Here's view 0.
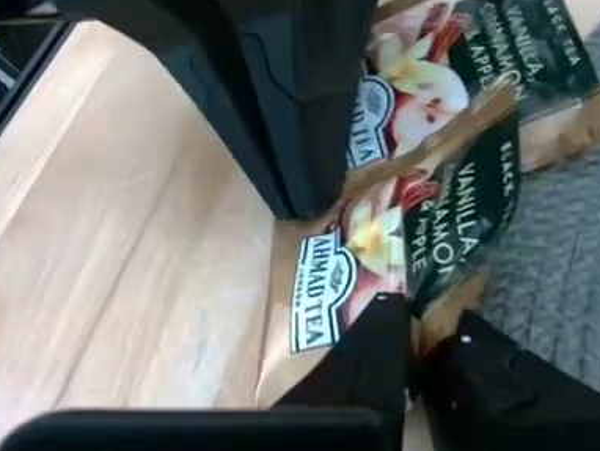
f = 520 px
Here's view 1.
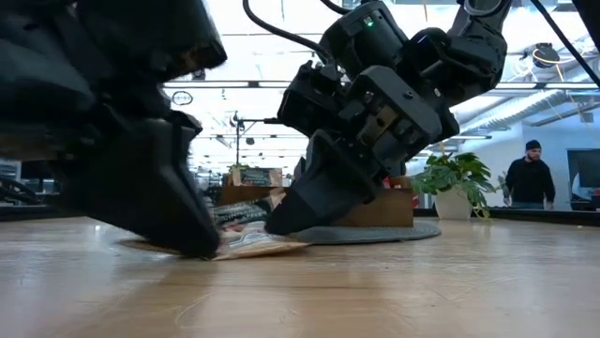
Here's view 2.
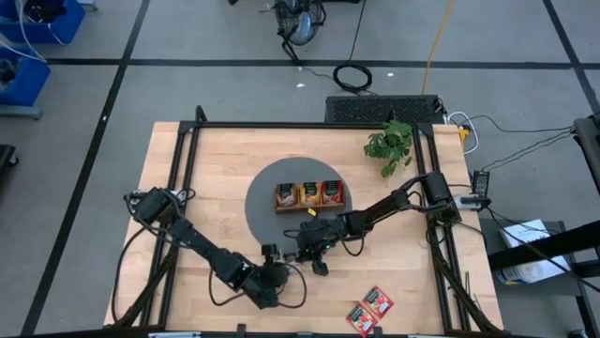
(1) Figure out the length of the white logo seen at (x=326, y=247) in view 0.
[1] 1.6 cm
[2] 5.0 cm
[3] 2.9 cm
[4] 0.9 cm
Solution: [3] 2.9 cm
